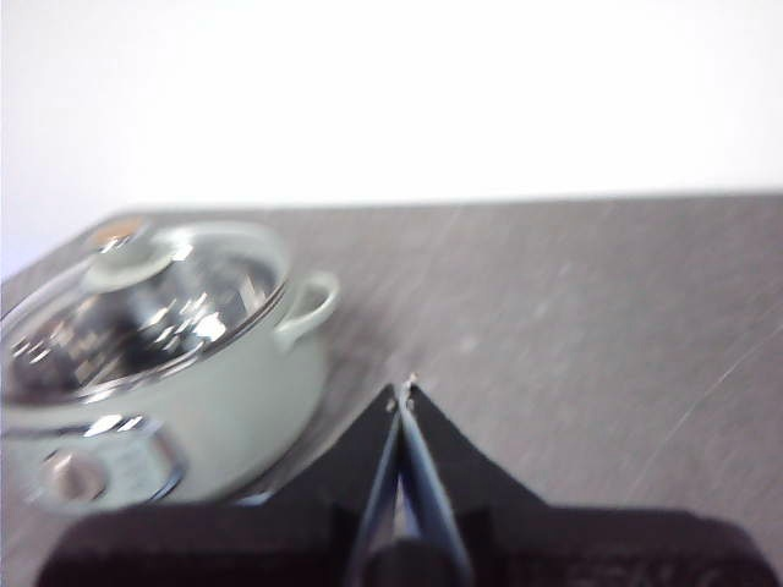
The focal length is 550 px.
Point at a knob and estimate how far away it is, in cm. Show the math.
Position in the image: (75, 473)
Endpoints: (43, 475), (105, 475)
Apparent span = 105 - 43 = 62 px
Real span ~ 4.1 cm
Distance = focal length * real span / apparent span = 550 * 4.1 / 62 = 36.4 cm
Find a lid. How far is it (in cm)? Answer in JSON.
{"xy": [75, 343], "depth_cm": 47.0}
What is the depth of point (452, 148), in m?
0.78
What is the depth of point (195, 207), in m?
0.99
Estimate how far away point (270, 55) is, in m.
0.79
